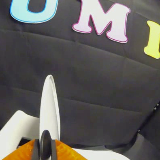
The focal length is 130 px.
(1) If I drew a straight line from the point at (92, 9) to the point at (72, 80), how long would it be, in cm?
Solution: 55.2 cm
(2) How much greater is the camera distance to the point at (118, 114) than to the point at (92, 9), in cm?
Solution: 27.2 cm
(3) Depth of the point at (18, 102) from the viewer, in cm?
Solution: 84.0 cm
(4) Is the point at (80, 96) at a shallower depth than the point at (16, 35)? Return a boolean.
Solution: False
